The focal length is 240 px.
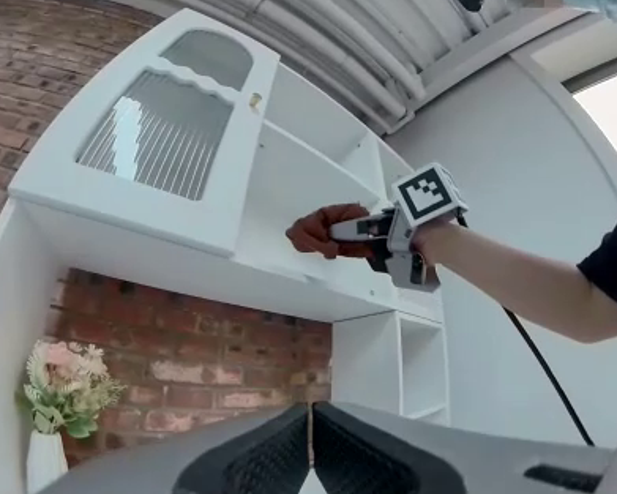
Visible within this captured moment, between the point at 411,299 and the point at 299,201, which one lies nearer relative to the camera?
the point at 299,201

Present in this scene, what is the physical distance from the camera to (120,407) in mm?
355

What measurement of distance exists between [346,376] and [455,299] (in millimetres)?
730

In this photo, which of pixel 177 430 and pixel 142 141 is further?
pixel 177 430

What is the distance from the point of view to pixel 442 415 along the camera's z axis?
0.56 meters

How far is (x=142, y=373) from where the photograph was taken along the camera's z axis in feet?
1.37

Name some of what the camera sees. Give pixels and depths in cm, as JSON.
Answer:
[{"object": "shelf", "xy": [289, 281], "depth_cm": 39.5}]

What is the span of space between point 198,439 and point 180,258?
0.31m

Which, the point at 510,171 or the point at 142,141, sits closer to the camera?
the point at 142,141

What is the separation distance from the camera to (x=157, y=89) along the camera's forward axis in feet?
1.12

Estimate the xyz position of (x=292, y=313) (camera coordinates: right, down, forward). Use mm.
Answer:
(-42, 177, 619)

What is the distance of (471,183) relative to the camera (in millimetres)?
1126

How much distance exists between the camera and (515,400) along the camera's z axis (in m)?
0.63

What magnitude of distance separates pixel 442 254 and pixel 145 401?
635mm

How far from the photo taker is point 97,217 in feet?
0.75

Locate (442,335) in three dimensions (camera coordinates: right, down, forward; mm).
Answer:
(433, 272, 669)

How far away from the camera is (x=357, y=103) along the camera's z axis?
135.6 centimetres

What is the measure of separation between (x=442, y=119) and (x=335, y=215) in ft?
5.04
